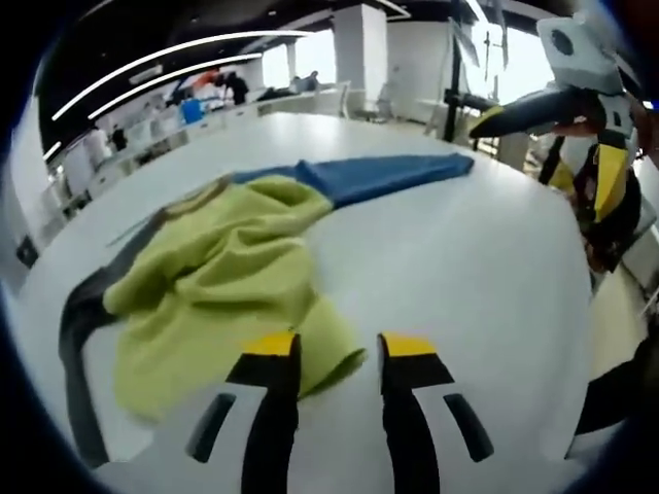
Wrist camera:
Is the surface at (x=411, y=244) farther from the camera than the surface at (x=410, y=211), or is it the other way around? the surface at (x=410, y=211)
How do the surface at (x=463, y=249) and the surface at (x=350, y=409) compare, which is closer to the camera? the surface at (x=350, y=409)
Tell which is farther away: the surface at (x=288, y=64) or the surface at (x=331, y=105). the surface at (x=288, y=64)
